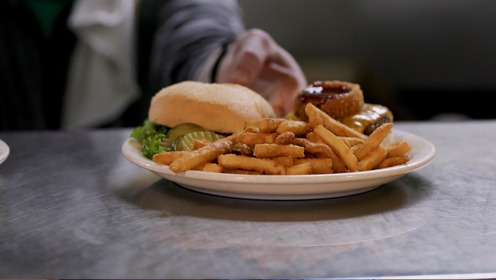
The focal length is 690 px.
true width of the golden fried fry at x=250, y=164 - 1.0 cm
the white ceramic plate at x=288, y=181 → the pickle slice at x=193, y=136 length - 18.0 cm
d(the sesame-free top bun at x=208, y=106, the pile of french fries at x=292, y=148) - 18.4 cm
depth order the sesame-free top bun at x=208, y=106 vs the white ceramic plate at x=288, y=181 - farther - the sesame-free top bun
